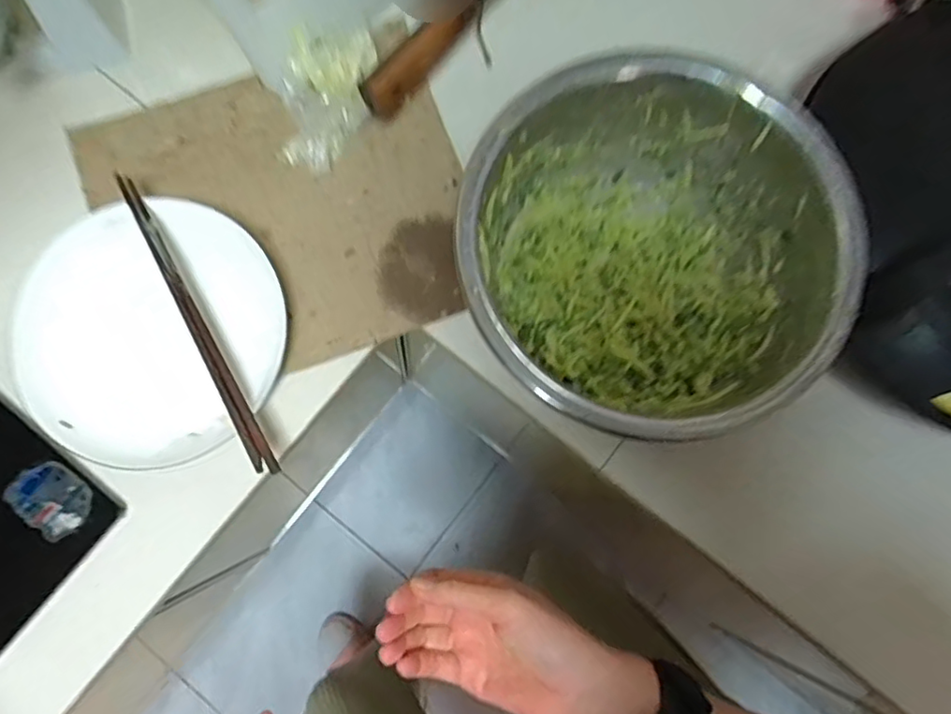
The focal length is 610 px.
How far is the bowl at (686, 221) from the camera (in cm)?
43.1
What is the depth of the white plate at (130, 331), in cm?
45.6
